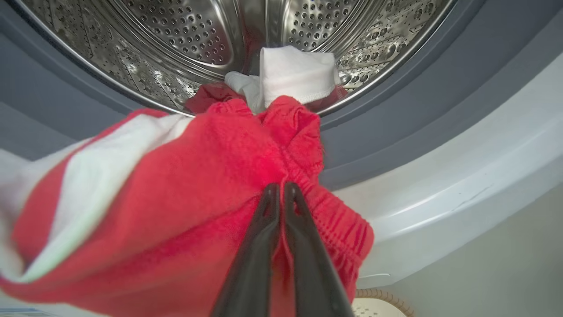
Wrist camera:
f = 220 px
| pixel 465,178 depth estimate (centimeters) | 15 |
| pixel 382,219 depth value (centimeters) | 18 |
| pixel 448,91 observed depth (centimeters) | 13 |
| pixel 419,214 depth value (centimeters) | 18 |
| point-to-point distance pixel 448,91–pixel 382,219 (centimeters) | 11 |
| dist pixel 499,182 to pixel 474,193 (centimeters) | 2 |
